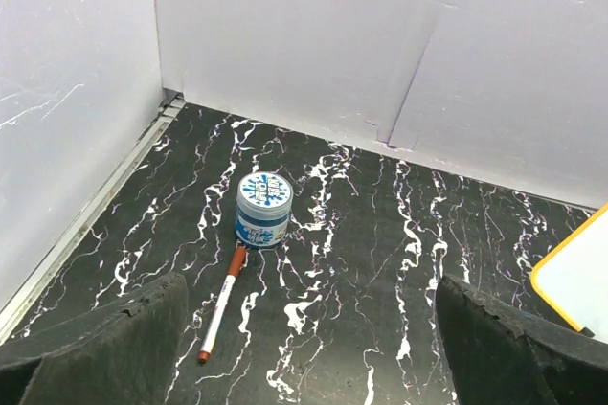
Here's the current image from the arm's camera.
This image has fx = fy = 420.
- Any marker in view?
- Yes
- How far must the jaws travel forward to reach the level of the small blue-and-white jar?
- Approximately 235 mm
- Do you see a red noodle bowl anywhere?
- No
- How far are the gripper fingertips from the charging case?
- No charging case visible
